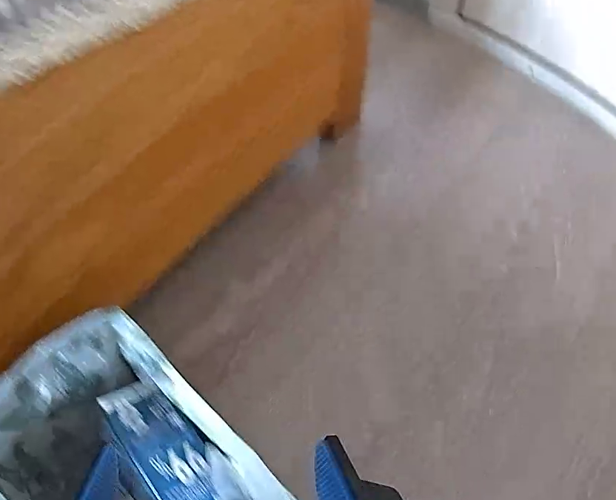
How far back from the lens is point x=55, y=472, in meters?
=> 0.385 m
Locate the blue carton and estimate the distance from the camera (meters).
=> x=169, y=470, 0.308 m
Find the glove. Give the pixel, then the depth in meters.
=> no glove in view
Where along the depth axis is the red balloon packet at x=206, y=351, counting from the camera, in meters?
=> not in view
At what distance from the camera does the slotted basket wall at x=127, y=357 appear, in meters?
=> no slotted basket wall in view
